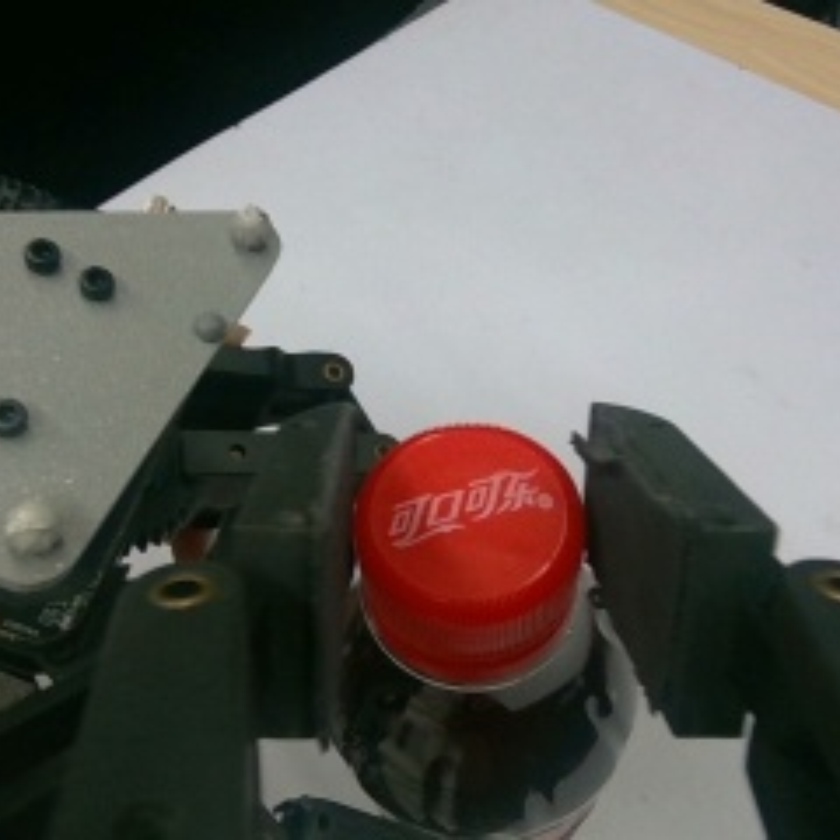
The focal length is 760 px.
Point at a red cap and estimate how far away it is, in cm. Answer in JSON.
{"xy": [470, 523], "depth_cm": 9.0}
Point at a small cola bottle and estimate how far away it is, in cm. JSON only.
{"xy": [484, 680], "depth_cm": 9.2}
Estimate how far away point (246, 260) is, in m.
0.099
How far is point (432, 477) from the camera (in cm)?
9.5
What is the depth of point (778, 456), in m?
0.304
